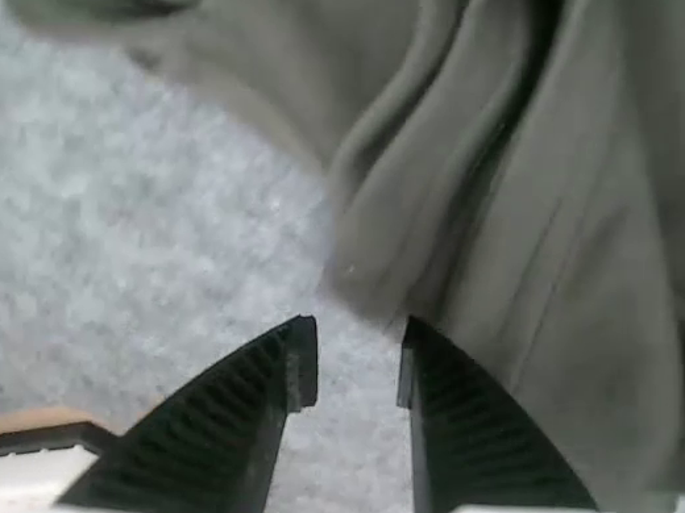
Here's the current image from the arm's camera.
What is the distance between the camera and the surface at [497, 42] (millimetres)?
99 mm
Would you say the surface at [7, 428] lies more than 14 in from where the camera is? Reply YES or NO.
NO
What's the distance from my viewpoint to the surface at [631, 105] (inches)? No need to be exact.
4 in
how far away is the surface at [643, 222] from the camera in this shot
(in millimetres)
115 mm
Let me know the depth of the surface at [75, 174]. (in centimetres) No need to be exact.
14 cm
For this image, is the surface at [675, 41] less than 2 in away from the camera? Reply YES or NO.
NO
